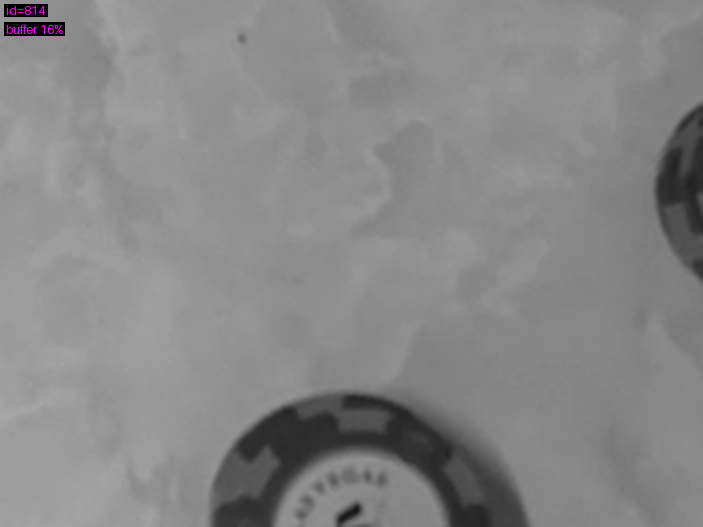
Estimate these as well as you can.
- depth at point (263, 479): 21.2 cm.
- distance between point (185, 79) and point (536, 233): 6.9 cm.
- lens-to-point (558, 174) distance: 24.3 cm.
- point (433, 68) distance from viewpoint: 25.0 cm.
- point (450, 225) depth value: 24.0 cm.
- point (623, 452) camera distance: 22.7 cm.
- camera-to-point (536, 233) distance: 23.9 cm.
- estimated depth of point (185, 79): 25.0 cm.
